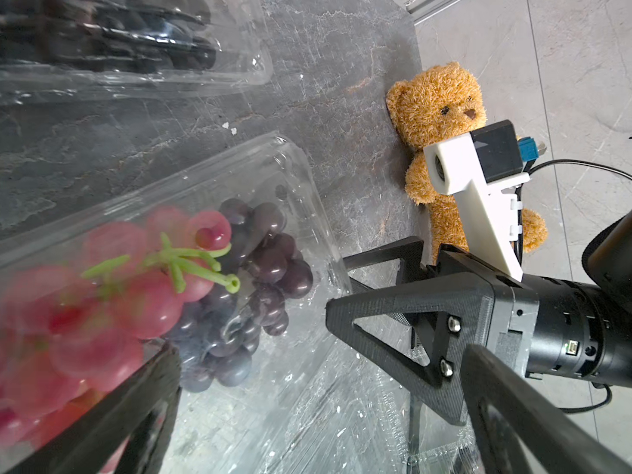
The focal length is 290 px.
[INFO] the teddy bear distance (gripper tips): 14.9 in
